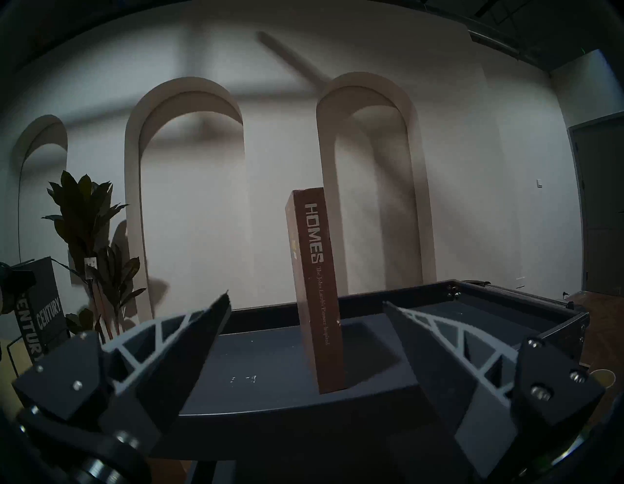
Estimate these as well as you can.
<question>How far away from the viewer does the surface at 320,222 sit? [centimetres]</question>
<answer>29.9 cm</answer>
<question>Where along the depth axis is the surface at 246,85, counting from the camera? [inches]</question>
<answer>59.0 in</answer>
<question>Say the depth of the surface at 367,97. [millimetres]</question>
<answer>1826 mm</answer>
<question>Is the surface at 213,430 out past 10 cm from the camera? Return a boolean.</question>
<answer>True</answer>
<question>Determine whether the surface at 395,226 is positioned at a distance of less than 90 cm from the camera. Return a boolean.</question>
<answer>False</answer>
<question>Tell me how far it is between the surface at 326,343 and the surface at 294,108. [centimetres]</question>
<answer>162.2 cm</answer>
